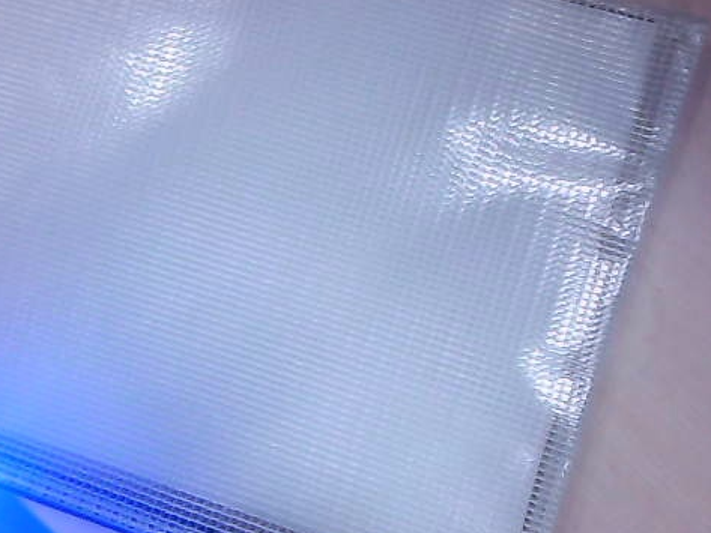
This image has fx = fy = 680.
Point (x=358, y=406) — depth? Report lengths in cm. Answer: About 25.4 cm
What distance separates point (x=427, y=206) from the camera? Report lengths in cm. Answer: About 26.0 cm
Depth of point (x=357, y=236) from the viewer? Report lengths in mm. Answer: About 261 mm
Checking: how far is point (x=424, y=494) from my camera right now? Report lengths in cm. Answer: About 24.9 cm
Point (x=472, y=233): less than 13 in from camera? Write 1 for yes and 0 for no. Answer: 1
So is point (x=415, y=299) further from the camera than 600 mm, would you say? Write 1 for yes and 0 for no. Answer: 0
